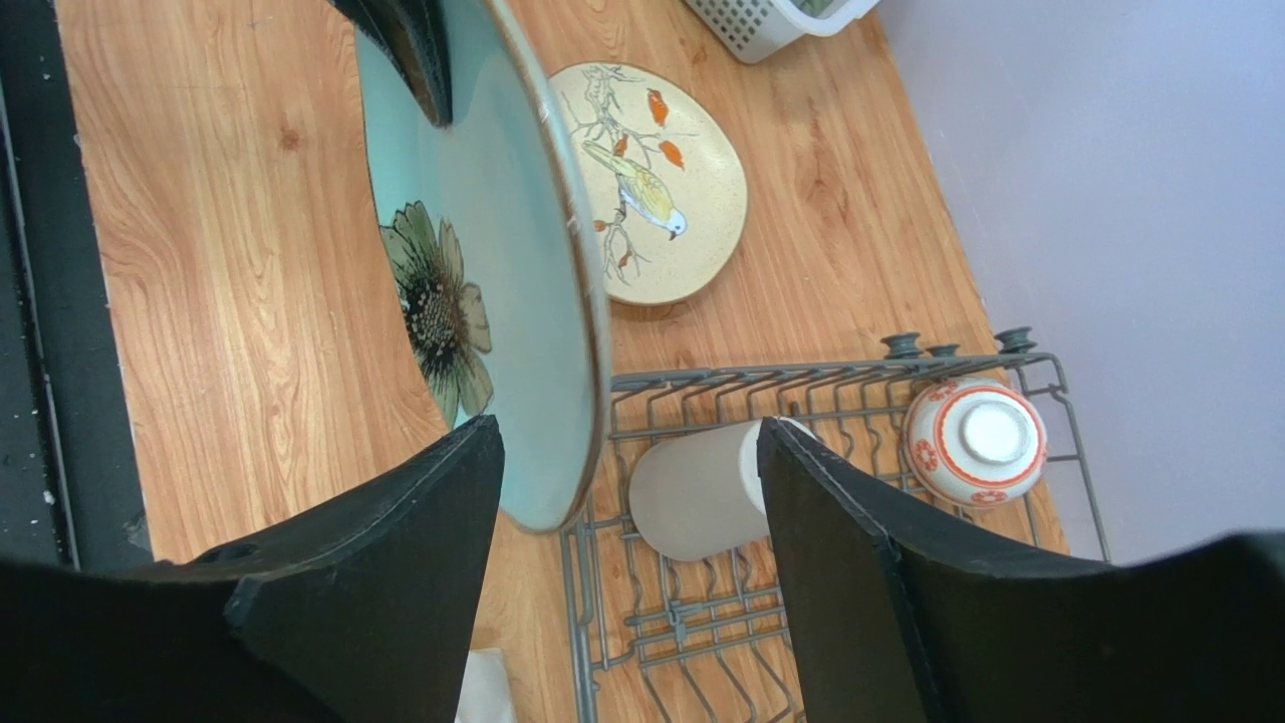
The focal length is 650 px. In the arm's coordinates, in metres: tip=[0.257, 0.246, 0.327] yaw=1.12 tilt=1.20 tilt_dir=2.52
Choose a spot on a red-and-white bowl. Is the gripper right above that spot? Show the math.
Red-and-white bowl: pixel (975, 440)
Where the gripper would land: (591, 450)
Gap right in the image ≈ 0.382 m
Gap up in the image ≈ 0.051 m
Image right, in the arm's axes = (cos(yaw), sin(yaw)) = (cos(1.12), sin(1.12)) = (0.436, 0.900)
Image up, in the arm's axes = (-sin(yaw), cos(yaw)) = (-0.900, 0.436)
Move = gap right × image right + gap up × image up = 0.382 × (0.436, 0.900) + 0.051 × (-0.900, 0.436) = (0.121, 0.366) m
New position = tip + move = (0.257, 0.246) + (0.121, 0.366) = (0.378, 0.612) m
Distance to move = √(0.121² + 0.366²) = 0.385 m
Lined up (within 0.02 m)? 0.385 ≥ 0.02, so no
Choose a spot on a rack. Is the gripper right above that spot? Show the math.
Rack: pixel (680, 634)
Where the gripper would land: (591, 450)
Gap right in the image ≈ 0.161 m
Gap up in the image ≈ -0.084 m
Image right, in the arm's axes = (cos(yaw), sin(yaw)) = (cos(1.12), sin(1.12)) = (0.436, 0.900)
Image up, in the arm's axes = (-sin(yaw), cos(yaw)) = (-0.900, 0.436)
Move = gap right × image right + gap up × image up = 0.161 × (0.436, 0.900) + (-0.084) × (-0.900, 0.436) = (0.146, 0.108) m
New position = tip + move = (0.257, 0.246) + (0.146, 0.108) = (0.403, 0.354) m
Distance to move = √(0.146² + 0.108²) = 0.182 m
Lined up (within 0.02 m)? 0.182 ≥ 0.02, so no
